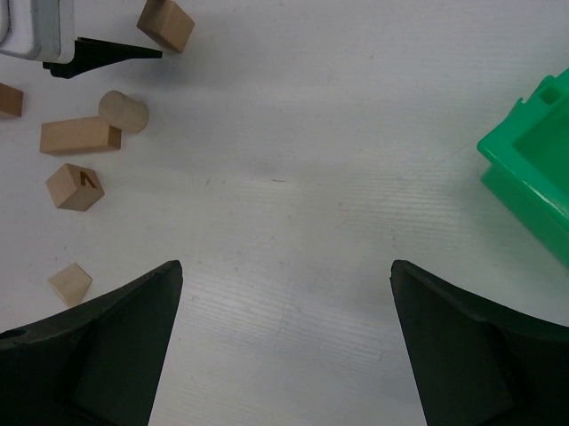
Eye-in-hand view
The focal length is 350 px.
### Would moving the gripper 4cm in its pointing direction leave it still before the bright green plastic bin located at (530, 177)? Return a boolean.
False

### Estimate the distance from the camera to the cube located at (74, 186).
30.8cm.

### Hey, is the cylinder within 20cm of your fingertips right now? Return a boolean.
False

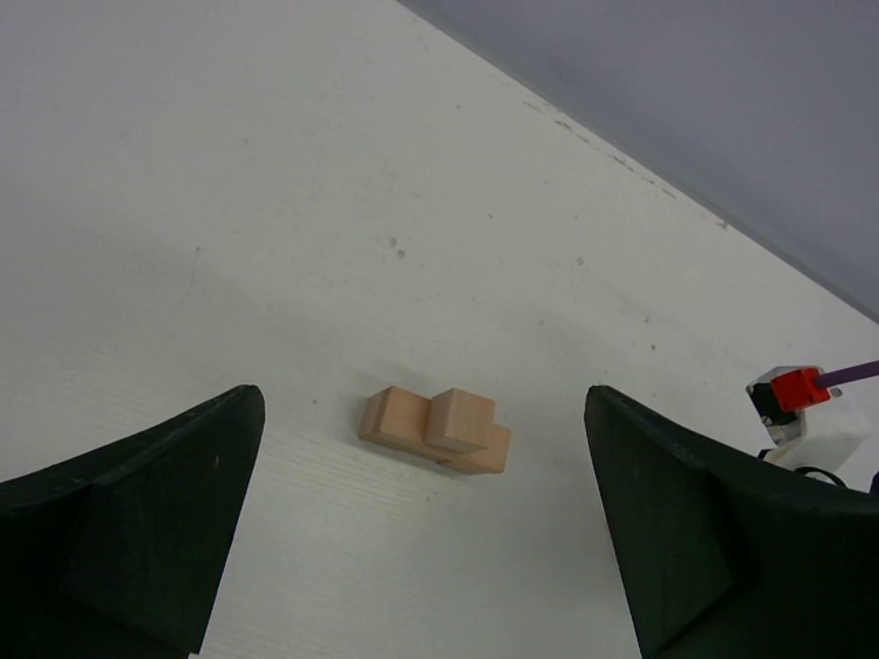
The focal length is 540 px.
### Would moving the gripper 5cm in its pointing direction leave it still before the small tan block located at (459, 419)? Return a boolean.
True

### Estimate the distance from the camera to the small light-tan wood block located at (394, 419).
32.9cm.

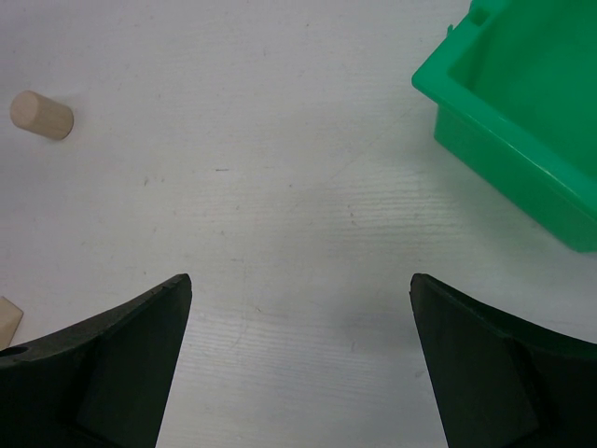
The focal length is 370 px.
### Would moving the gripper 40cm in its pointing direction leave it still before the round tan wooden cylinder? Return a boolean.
False

